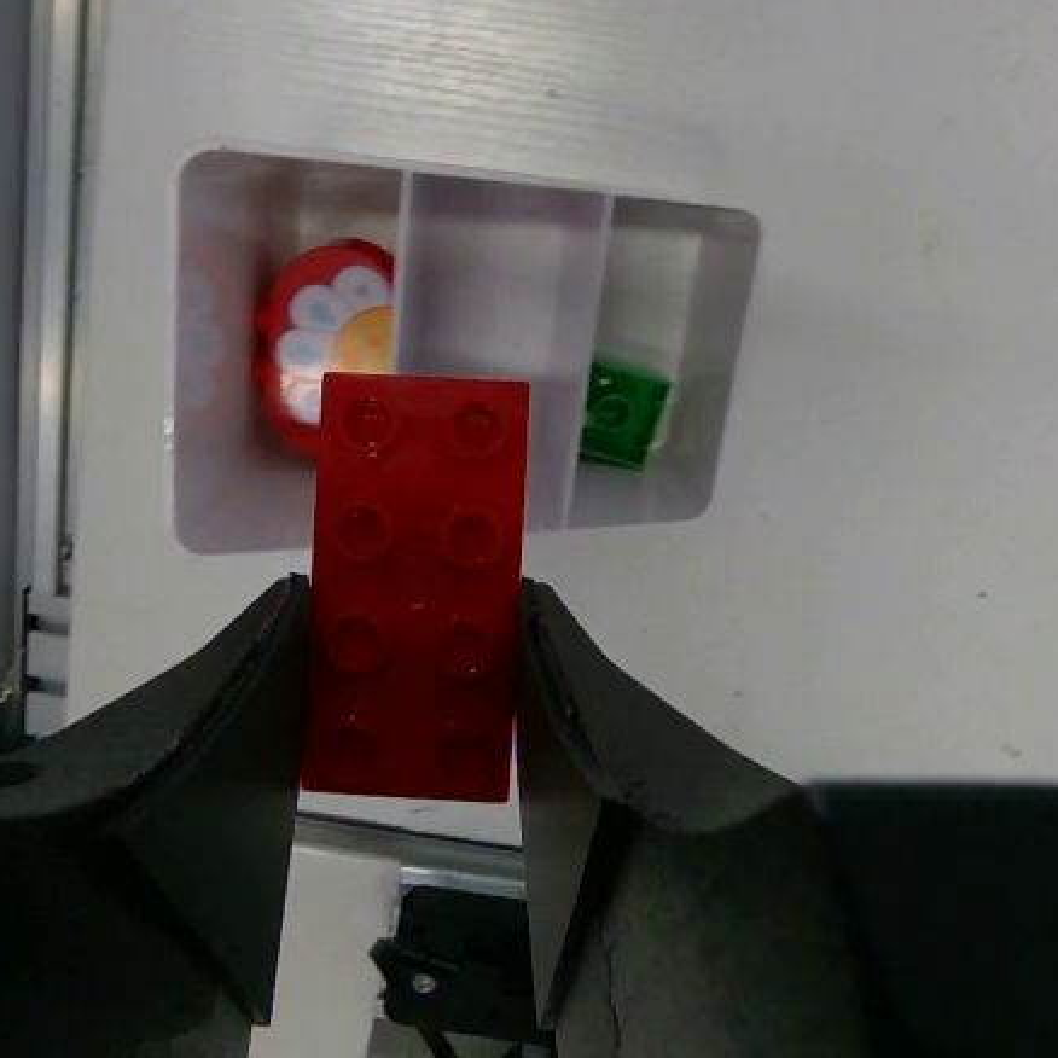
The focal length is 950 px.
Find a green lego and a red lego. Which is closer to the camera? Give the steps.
Green lego: at (626, 416), depth ≈ 32.4 cm
Red lego: at (421, 590), depth ≈ 13.8 cm
Comparison: 13.8 < 32.4
Closer: red lego
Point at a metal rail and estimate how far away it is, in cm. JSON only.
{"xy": [56, 262], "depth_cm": 35.1}
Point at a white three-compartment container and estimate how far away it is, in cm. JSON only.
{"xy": [711, 419], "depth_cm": 29.2}
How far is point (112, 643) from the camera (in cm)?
38.4
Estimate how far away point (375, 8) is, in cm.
30.9
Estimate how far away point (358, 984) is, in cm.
42.5
